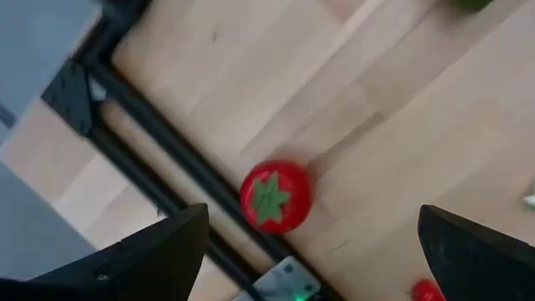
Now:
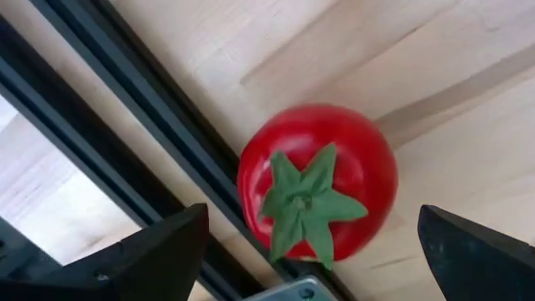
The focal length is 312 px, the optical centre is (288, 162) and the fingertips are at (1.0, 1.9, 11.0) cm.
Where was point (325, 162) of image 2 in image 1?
[274, 179]
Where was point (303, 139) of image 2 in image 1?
[266, 173]
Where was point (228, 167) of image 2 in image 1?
[235, 196]
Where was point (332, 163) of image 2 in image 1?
[277, 179]
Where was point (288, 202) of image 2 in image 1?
[261, 199]
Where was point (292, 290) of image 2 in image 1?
[280, 267]
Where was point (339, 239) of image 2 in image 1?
[285, 213]
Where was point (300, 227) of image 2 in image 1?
[268, 209]
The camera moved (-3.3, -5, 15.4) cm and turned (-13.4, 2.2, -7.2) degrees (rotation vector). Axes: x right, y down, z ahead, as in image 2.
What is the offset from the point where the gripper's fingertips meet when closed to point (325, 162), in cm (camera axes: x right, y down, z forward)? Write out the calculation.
In image 1: (274, 179)
Lens distortion: small
Corrected for the turn = (274, 179) rotated by (13.4, -2.2, 7.2) degrees = (264, 103)
Parallax in x = 264 - 325 = -61 px
Pixels from centre = 264 - 288 = -24 px
Depth = (focal length * move right - pixels from centre * move ahead) / parallax = (312 * (-3.3) - (-24) * 15.4) / (-61) = (-1029.6 - (-369.6)) / (-61) = -660 / (-61) = 10.8 cm
Right of the camera = (x - centre x) * depth / focal length = (325 - 288) * 10.8 / 312 = 1.3 cm
Down from the camera = (y - centre y) * depth / focal length = (162 - 162) * 10.8 / 312 = 0.0 cm
From the fingertips = (right, down, depth) - fingertips = (1.3, 0.0, 10.8) - (1.0, 1.9, 11.0) = (0.3, -1.9, -0.2) cm
Between the fingers? no
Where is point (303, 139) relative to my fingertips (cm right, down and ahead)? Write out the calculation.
In image 1: (266, 173)
Lens distortion: small
Corrected for the turn = (266, 173) rotated by (13.4, -2.2, 7.2) degrees = (257, 96)
Parallax in x = 257 - 303 = -46 px
Pixels from centre = 257 - 288 = -31 px
Depth = (focal length * move right - pixels from centre * move ahead) / parallax = (312 * (-3.3) - (-31) * 15.4) / (-46) = (-1029.6 - (-477.4)) / (-46) = -552.2 / (-46) = 12.0 cm
Right of the camera = (x - centre x) * depth / focal length = (303 - 288) * 12.0 / 312 = 0.6 cm
Down from the camera = (y - centre y) * depth / focal length = (139 - 162) * 12.0 / 312 = -0.9 cm
From the fingertips = (right, down, depth) - fingertips = (0.6, -0.9, 12.0) - (1.0, 1.9, 11.0) = (-0.4, -2.8, 1.0) cm
Between the fingers? no
